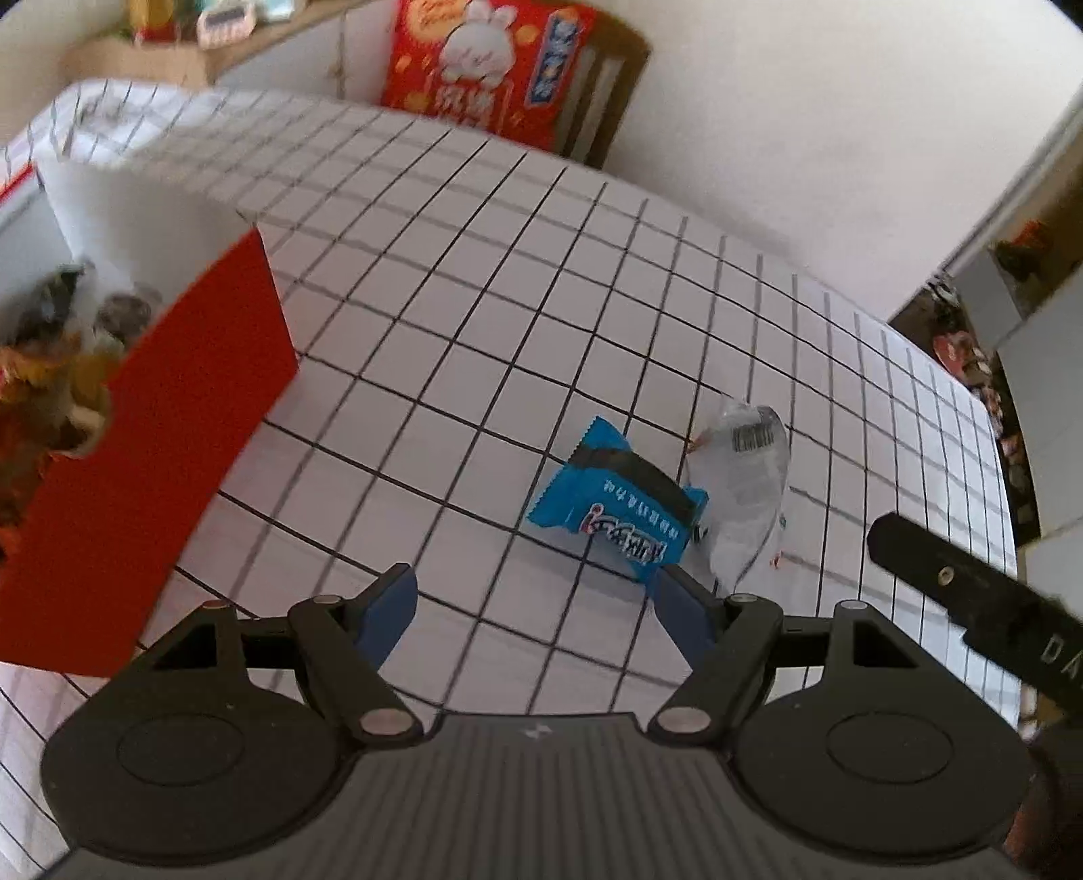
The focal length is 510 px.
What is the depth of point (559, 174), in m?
0.386
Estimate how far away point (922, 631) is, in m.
0.271
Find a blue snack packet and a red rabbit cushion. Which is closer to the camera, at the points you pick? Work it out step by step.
Blue snack packet: at (607, 490), depth ≈ 22.6 cm
Red rabbit cushion: at (479, 66), depth ≈ 67.8 cm
Depths: 22.6 < 67.8
Closer: blue snack packet
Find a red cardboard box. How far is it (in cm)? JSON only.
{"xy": [110, 518], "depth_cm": 14.4}
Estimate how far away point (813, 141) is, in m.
0.745
